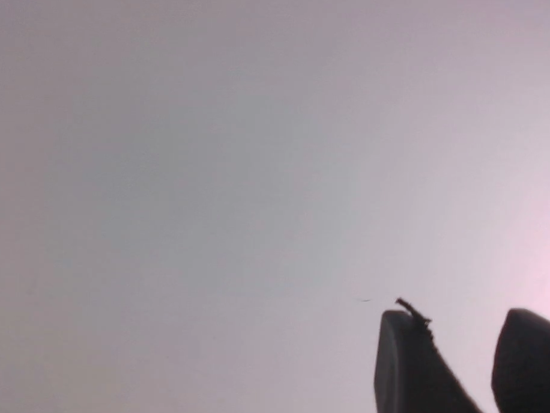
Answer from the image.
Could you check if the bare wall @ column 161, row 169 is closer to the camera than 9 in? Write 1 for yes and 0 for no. 0
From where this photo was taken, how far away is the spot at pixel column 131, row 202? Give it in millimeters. Roughly 555 mm.
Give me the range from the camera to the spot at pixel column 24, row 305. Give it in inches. Looks like 22.1 in.
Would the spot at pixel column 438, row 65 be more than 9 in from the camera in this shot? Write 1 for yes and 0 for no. 1
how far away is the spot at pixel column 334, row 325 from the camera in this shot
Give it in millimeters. The depth is 605 mm.
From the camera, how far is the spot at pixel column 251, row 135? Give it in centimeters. 55.0 cm.
